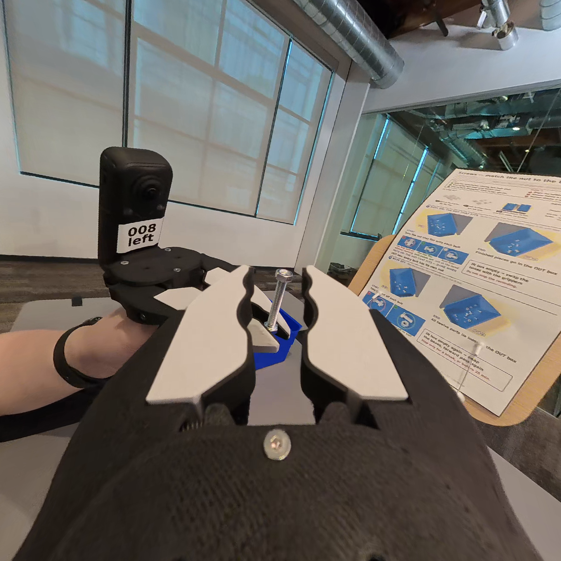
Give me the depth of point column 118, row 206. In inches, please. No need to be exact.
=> It's roughly 7 inches from the lens.
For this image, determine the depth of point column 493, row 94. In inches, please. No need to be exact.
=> It's roughly 84 inches from the lens.
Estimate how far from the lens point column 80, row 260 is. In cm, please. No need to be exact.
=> Around 235 centimeters.
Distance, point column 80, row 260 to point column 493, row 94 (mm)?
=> That's roughly 4190 millimeters.
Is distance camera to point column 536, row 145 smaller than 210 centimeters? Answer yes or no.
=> No
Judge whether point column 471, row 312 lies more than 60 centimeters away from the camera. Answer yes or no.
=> No
